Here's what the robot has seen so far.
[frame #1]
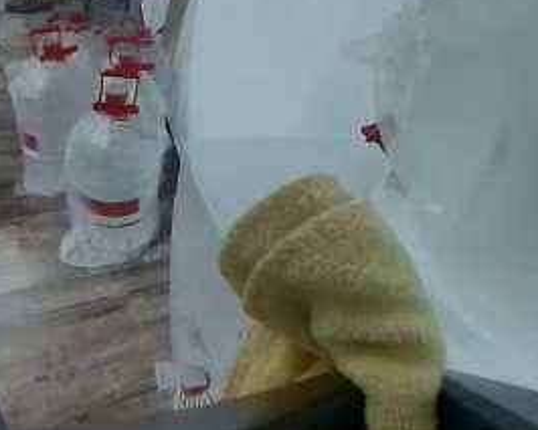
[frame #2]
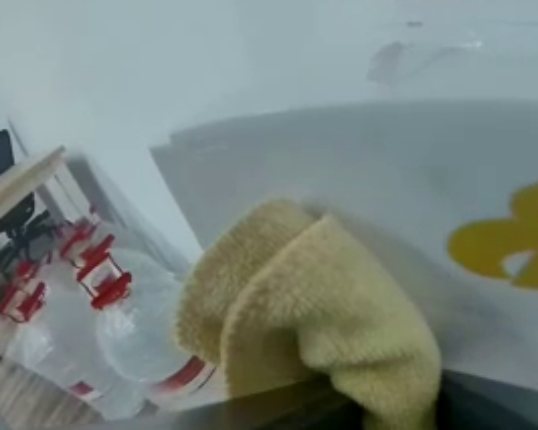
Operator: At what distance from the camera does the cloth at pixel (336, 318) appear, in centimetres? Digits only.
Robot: 6.7
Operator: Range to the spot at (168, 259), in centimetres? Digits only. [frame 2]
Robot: 129.9
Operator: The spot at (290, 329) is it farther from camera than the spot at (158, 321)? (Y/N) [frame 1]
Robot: N
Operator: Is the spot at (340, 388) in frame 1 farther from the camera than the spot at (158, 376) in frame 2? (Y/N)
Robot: N
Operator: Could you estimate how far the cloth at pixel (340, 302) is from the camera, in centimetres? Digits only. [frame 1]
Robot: 6.8
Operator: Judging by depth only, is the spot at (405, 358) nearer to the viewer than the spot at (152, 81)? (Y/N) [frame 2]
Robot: Y
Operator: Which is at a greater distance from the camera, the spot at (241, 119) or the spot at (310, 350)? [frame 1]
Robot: spot at (241, 119)
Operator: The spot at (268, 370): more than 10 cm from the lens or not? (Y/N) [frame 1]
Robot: N
